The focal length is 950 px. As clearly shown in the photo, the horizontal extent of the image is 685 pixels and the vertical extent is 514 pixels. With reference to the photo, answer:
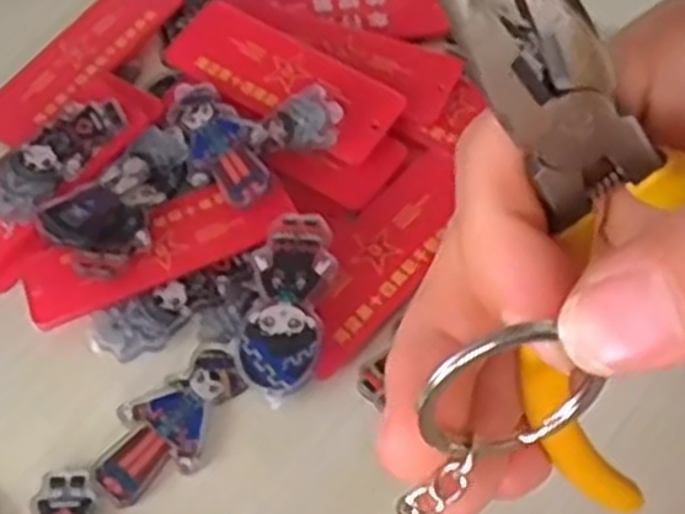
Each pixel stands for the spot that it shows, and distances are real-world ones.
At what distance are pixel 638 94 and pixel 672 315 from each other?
39mm

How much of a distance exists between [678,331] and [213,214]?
18.9 cm

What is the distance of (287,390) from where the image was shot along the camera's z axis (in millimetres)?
264

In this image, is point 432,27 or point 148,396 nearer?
point 148,396

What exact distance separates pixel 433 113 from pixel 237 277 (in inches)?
3.36

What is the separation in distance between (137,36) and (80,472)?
0.529ft

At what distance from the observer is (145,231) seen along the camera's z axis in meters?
0.289

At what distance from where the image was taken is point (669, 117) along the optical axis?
0.148 metres

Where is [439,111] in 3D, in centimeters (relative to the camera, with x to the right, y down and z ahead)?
(3.2, -4.8, 31.3)

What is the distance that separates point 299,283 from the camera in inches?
10.80

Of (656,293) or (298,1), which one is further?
(298,1)

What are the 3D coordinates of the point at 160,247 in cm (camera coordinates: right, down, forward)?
(-5.5, -0.3, 28.8)

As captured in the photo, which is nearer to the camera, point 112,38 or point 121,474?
point 121,474

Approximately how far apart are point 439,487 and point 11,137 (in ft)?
0.759

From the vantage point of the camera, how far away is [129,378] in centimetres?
27.2

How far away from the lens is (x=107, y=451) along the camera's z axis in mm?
261

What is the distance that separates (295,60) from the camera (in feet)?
1.051

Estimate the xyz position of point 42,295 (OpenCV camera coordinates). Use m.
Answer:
(-0.089, 0.012, 0.281)

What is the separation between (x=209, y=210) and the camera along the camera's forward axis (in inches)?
11.63

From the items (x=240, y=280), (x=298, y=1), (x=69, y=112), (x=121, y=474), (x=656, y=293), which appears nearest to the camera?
(x=656, y=293)

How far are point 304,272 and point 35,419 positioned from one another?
0.087 meters

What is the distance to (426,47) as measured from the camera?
1.078 ft

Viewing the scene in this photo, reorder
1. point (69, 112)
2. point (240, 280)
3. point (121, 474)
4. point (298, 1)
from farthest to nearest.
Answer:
1. point (298, 1)
2. point (69, 112)
3. point (240, 280)
4. point (121, 474)
